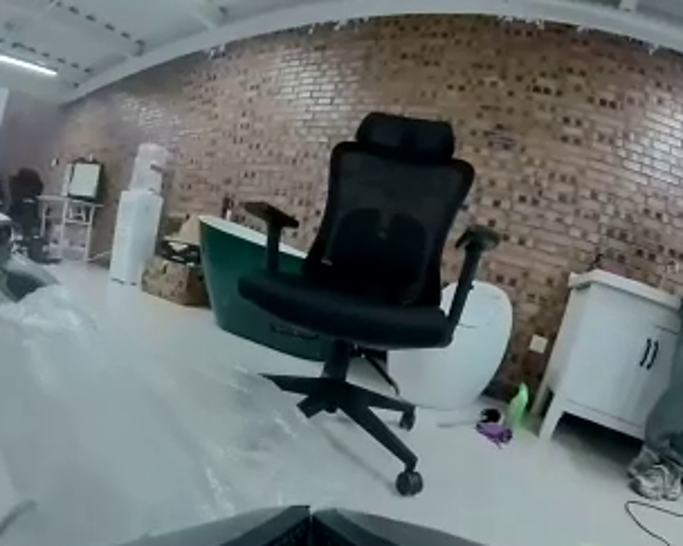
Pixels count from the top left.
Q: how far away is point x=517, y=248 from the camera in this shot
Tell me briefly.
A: The camera is 188 centimeters from point x=517, y=248.
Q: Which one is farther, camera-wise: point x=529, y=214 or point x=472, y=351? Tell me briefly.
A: Point x=529, y=214, it's more distant.
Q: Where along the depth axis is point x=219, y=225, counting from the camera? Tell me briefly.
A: About 198 centimeters from the camera.
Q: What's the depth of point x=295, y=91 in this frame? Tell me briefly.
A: 260 centimeters or so.
